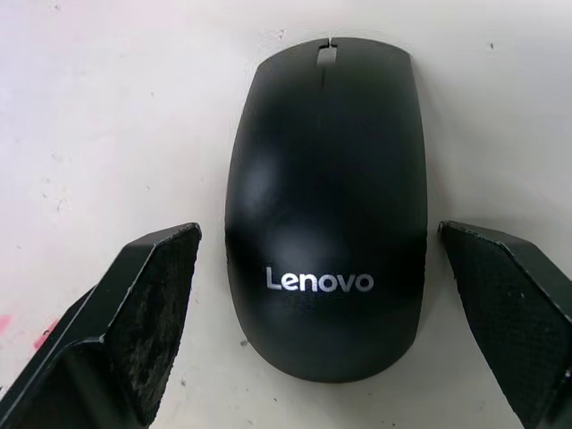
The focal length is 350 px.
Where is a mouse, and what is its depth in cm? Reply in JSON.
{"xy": [326, 214], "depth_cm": 8.5}
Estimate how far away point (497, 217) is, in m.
0.10
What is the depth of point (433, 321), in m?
0.09
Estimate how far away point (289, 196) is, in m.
0.09
